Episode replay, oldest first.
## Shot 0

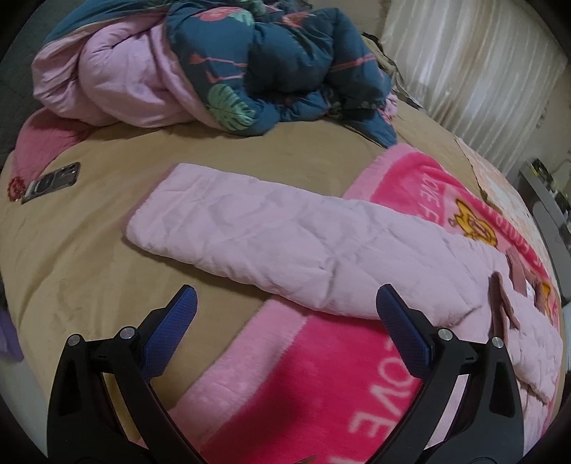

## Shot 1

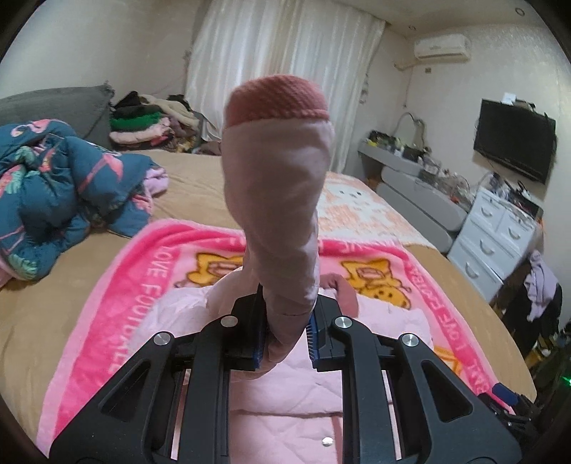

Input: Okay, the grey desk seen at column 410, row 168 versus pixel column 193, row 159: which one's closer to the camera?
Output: pixel column 193, row 159
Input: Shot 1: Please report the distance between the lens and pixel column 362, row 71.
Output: 2122 millimeters
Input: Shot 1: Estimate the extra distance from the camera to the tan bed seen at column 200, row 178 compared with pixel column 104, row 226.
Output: 508 millimeters
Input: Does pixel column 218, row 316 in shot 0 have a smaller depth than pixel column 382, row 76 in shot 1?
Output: yep
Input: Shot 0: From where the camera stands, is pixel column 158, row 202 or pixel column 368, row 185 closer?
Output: pixel column 158, row 202
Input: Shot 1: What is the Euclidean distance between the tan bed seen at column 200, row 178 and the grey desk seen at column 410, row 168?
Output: 1964 millimeters
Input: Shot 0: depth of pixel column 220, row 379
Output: 147 millimeters
